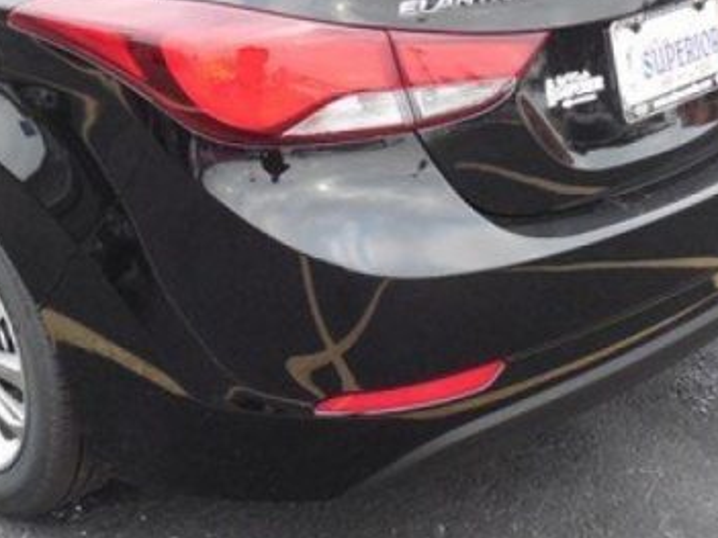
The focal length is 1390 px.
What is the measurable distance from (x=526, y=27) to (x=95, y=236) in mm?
763

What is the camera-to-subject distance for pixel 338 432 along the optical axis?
2198 millimetres

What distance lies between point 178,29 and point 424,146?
16.3 inches

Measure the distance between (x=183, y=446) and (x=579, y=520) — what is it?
926 mm

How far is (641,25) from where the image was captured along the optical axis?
2341 millimetres

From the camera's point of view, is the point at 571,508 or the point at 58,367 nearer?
the point at 58,367

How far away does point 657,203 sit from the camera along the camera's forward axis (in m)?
2.41

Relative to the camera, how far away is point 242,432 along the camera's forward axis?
2.23 m

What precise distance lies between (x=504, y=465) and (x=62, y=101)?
51.5 inches

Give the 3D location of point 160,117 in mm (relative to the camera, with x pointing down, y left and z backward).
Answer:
(-231, 303, -2103)

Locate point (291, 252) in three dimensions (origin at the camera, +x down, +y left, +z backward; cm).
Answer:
(-2, 10, -208)

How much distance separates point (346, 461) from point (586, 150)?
0.64 m

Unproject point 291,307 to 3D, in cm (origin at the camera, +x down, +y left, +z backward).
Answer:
(6, 10, -211)

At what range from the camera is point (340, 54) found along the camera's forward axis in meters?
2.06

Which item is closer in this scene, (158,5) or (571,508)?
(158,5)

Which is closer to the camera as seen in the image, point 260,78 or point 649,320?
point 260,78

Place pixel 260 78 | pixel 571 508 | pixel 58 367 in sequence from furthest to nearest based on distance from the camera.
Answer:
pixel 571 508, pixel 58 367, pixel 260 78

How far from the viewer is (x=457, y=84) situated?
213 cm

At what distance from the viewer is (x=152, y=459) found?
2.35m

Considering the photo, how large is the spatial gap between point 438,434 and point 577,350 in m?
0.28

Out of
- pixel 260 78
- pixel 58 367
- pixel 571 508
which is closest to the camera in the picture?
pixel 260 78

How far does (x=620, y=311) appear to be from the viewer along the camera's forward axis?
2383 mm

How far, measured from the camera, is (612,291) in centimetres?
235
